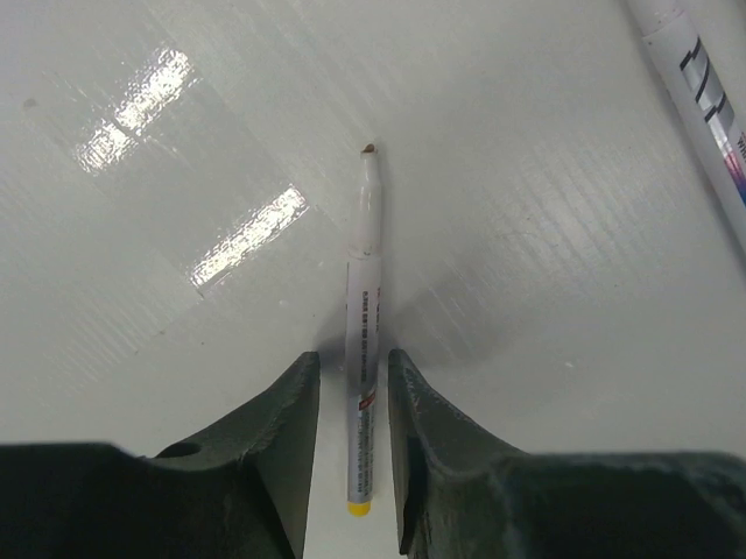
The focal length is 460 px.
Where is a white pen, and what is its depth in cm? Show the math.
Location: (364, 267)
Endpoints: (346, 329), (378, 330)
Apparent span = sqrt((378 - 346)^2 + (330 - 329)^2) = 32 px
True span: about 1.0 cm
Distance from the camera = focal length * true span / apparent span = 460 * 1.0 / 32 = 14.4 cm
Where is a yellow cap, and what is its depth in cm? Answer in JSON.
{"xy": [358, 509], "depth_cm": 16.1}
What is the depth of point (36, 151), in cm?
13.1
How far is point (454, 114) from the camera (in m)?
0.120
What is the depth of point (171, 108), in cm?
12.4
